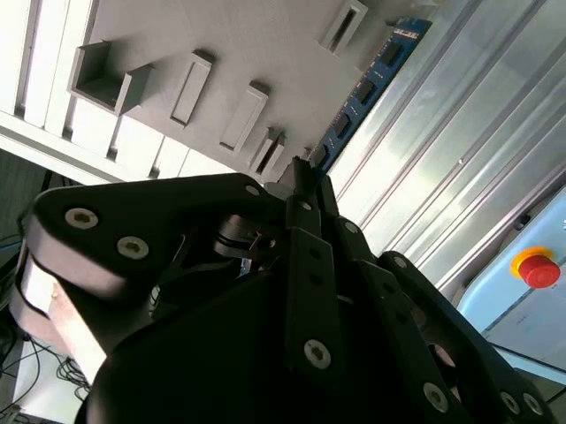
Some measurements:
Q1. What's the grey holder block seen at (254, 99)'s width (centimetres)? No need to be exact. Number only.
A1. 2

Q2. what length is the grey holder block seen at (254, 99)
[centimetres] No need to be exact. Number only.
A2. 6

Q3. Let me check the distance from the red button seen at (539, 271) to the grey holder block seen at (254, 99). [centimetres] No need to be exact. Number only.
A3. 28

